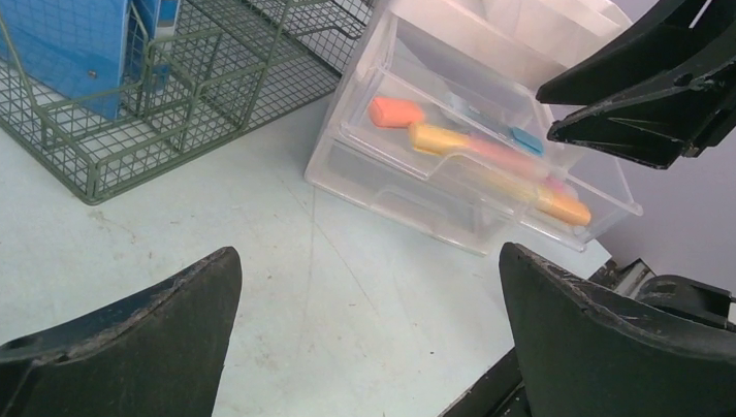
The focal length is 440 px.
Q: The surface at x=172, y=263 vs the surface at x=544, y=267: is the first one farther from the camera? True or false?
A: True
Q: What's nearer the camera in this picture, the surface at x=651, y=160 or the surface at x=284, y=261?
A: The surface at x=651, y=160
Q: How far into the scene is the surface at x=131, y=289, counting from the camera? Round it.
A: Around 13 in
